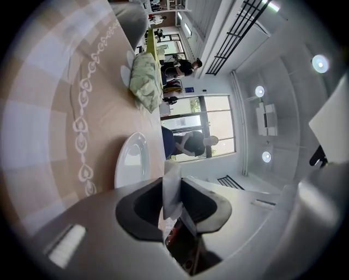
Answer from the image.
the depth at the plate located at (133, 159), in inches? 6.1 in.
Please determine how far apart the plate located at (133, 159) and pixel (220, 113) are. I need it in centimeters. 472.9 cm.
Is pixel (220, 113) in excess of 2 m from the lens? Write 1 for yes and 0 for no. 1
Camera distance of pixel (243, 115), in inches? 137.1 in.
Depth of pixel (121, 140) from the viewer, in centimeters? 13.0 cm.
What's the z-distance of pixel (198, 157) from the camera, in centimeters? 417.9 cm.
